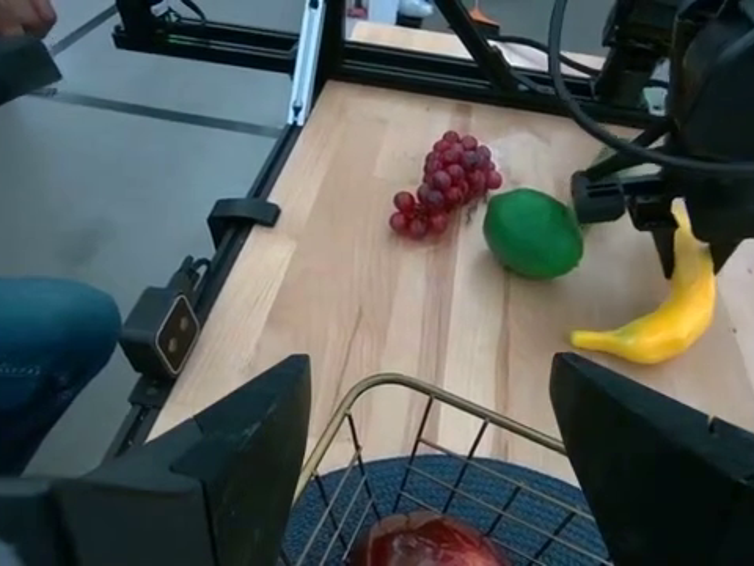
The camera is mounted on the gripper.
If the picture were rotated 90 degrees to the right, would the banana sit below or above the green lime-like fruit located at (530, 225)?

below

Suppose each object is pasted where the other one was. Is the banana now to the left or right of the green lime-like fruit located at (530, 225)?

left

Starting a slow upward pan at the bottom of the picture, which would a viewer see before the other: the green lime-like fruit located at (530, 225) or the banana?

the banana

